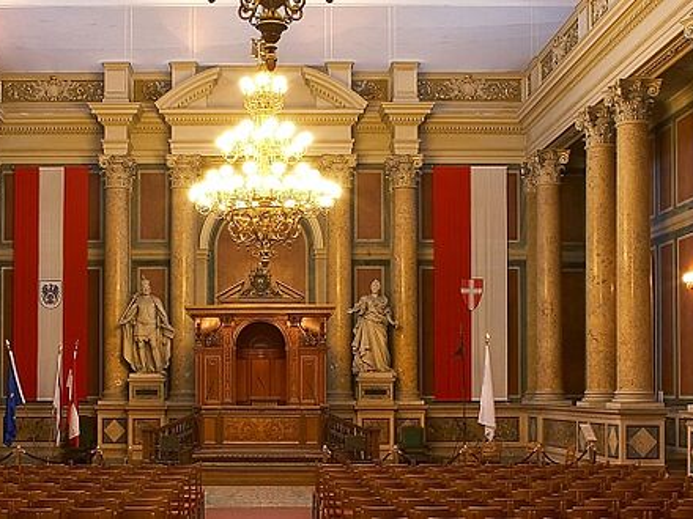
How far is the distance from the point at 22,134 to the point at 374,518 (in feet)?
70.6

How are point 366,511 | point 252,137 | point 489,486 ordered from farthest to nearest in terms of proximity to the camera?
point 252,137 → point 489,486 → point 366,511

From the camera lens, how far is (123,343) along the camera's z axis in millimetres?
29885

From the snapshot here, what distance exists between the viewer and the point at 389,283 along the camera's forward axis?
31.0 metres

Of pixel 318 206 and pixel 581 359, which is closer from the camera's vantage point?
pixel 318 206

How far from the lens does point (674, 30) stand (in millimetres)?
20395

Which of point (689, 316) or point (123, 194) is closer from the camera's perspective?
point (689, 316)

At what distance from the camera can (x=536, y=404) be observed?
29781 millimetres

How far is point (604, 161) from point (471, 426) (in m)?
7.65

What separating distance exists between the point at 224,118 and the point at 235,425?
6121 millimetres

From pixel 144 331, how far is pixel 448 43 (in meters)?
8.43

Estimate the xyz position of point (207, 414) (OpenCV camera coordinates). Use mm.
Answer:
(-2515, 2801, 28300)

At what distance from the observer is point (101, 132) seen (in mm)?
30827

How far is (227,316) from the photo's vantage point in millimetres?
29253

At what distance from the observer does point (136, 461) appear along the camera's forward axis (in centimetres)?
2823

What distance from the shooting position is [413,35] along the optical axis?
31733 millimetres

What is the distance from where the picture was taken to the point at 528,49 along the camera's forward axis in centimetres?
3166

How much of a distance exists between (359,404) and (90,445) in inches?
204

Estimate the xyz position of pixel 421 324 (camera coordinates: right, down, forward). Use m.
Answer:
(1.47, 1.29, 31.18)

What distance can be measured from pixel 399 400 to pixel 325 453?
4.19m

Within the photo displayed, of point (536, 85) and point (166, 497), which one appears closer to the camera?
point (166, 497)

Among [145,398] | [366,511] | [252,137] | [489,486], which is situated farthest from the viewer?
[145,398]

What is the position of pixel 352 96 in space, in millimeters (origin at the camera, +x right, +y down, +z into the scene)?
(105, -3141, 30341)
